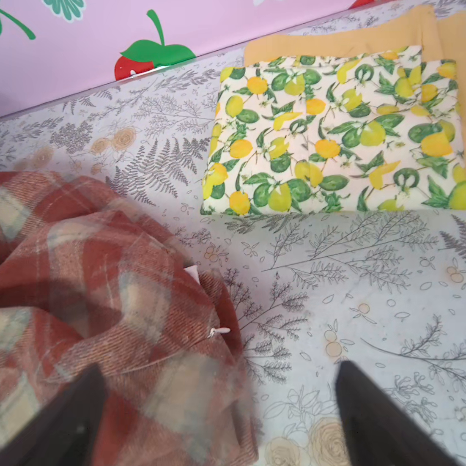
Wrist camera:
Q1. After giving the photo a quarter turn to the right, is the gripper above or below the lemon-print skirt?
A1. above

Q2. Scanning the camera image from right to left, does the lemon-print skirt show up earlier than the gripper?
A2. yes

